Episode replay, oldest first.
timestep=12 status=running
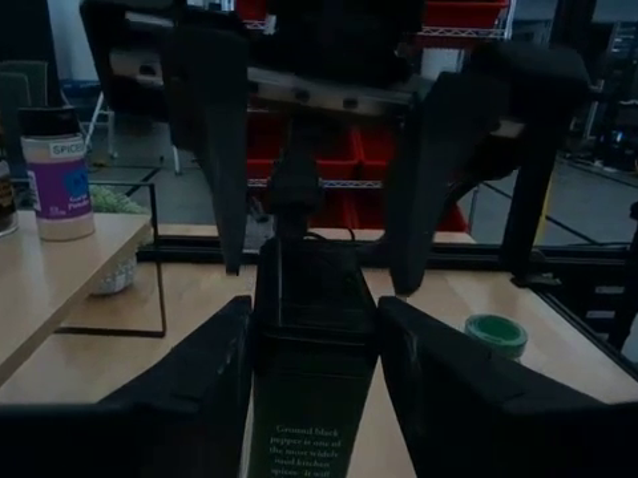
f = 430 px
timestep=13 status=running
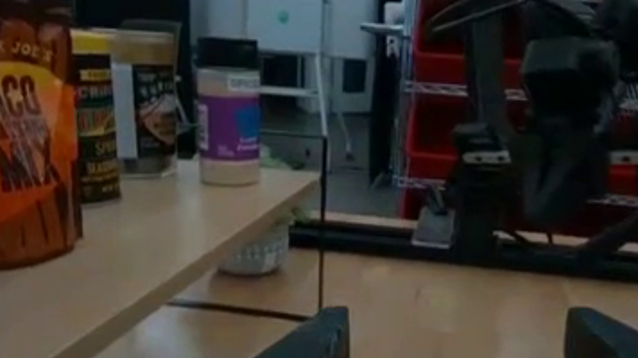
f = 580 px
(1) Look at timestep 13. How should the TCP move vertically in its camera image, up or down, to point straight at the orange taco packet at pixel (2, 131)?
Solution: up
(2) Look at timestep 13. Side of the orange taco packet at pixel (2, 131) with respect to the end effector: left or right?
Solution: left
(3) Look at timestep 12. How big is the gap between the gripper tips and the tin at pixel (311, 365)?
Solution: 1.6 cm
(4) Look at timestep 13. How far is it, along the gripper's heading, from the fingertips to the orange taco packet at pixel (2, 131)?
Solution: 15.8 cm
